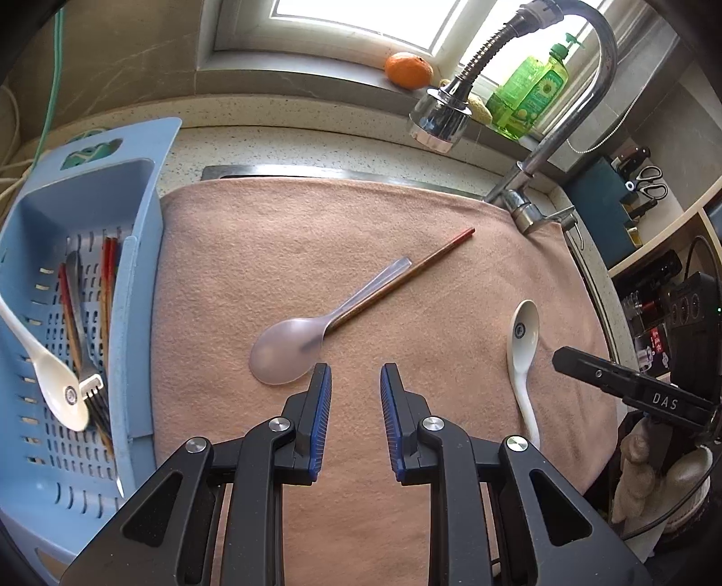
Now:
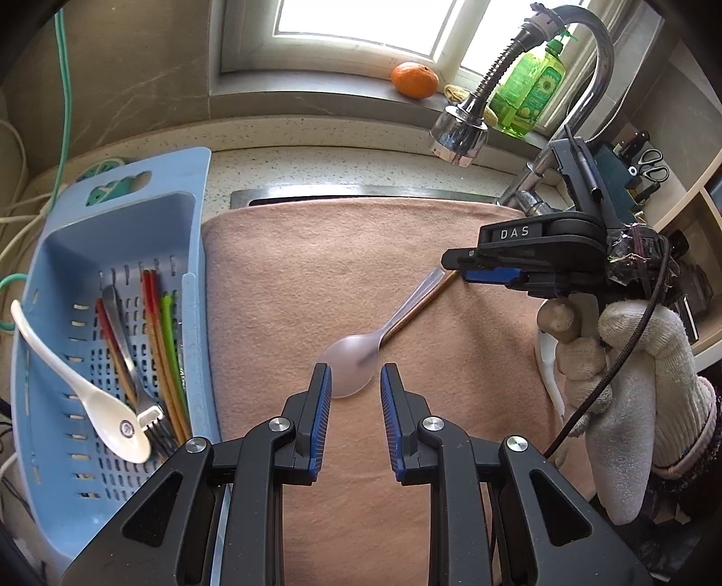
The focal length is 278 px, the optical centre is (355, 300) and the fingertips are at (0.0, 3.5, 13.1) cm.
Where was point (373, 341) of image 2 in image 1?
[319, 326]
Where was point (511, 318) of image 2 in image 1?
[483, 318]
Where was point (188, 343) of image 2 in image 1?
[120, 304]
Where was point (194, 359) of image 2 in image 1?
[122, 319]
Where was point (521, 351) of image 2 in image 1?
[491, 356]
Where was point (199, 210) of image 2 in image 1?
[155, 176]
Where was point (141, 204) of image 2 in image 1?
[107, 169]
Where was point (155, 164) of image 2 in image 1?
[127, 132]
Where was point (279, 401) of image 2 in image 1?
[210, 381]
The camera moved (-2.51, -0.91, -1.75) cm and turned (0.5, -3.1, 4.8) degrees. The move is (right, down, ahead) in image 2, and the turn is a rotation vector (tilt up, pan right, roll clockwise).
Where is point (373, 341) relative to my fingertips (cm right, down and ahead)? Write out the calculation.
Match in image 1: (319, 326)
Lens distortion: small
With the camera's turn undone = (319, 326) rotated by (-0.5, 3.1, -4.8) degrees = (337, 331)
Parallax in x = 337 - 373 = -36 px
Pixels from centre = 337 - 355 = -18 px
Depth = (focal length × move right - pixels from centre × move ahead) / parallax = (278 × (-2.51) - (-18) × (-1.75)) / (-36) = (-697.78 - 31.5) / (-36) = -729.28 / (-36) = 20.3 cm
Right of the camera = (x - centre x) × depth / focal length = (373 - 355) × 20.3 / 278 = 1.3 cm
Down from the camera = (y - centre y) × depth / focal length = (341 - 300) × 20.3 / 278 = 3.0 cm
Offset = (right, down, depth) - fingertips = (1.3, 3.0, 20.3) - (0.0, 3.5, 13.1) = (1.3, -0.5, 7.2) cm
Between the fingers? no
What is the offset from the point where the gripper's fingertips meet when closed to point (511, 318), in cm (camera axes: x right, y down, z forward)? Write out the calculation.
Match in image 1: (483, 318)
Lens distortion: too large to triangulate
Estimated depth ≈ 24.5 cm
Right of the camera ≈ 15.5 cm
Down from the camera ≈ 1.8 cm
Offset = (right, down, depth) - fingertips = (15.5, 1.8, 24.5) - (0.0, 3.5, 13.1) = (15.5, -1.7, 11.4) cm
Between the fingers? no
